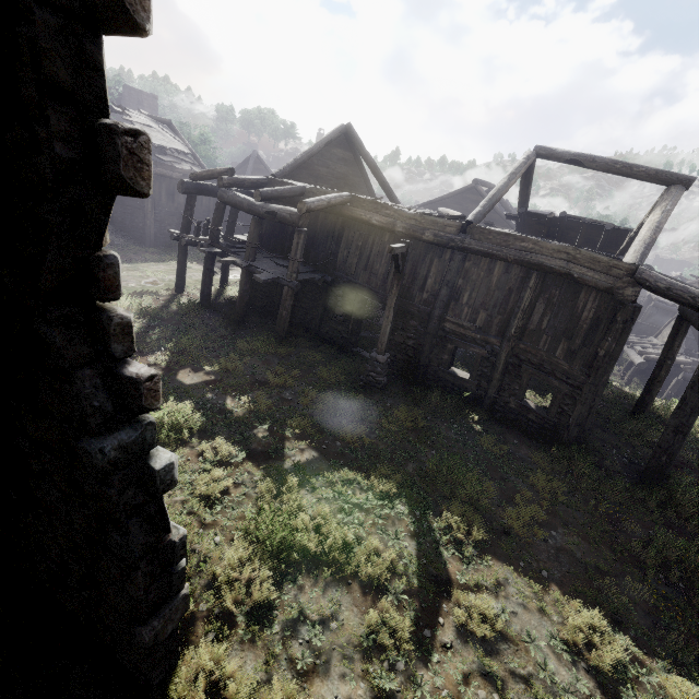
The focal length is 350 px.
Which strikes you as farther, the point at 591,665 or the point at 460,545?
the point at 460,545

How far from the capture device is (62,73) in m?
1.88

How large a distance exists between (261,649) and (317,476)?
328cm

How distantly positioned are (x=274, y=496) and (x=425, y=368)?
7316 mm

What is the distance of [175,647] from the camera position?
12.7 feet

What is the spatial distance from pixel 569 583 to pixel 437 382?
22.4 feet

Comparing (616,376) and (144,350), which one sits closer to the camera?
(144,350)

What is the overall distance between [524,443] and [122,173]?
36.6 ft

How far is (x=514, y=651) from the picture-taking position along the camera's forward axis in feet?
16.9

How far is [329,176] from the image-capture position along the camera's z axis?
1841 centimetres

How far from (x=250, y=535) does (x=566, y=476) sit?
8.11 meters

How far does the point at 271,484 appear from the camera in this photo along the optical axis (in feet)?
22.7

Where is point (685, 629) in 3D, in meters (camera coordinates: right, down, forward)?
(5.55, 4.63, 5.78)

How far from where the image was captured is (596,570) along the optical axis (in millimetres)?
6688

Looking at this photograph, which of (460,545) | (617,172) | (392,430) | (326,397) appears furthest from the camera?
(617,172)

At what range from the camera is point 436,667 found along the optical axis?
4.75 meters

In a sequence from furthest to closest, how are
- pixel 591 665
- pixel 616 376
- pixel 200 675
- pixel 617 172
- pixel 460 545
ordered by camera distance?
pixel 616 376
pixel 617 172
pixel 460 545
pixel 591 665
pixel 200 675

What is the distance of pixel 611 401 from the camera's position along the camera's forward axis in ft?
46.5

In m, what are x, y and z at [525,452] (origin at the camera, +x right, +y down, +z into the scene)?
(4.99, 2.92, 9.88)

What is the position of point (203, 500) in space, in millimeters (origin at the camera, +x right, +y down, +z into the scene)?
(-2677, 2778, 6418)

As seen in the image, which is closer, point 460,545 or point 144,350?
point 460,545

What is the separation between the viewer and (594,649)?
5.18m

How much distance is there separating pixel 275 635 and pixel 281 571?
2.98 feet
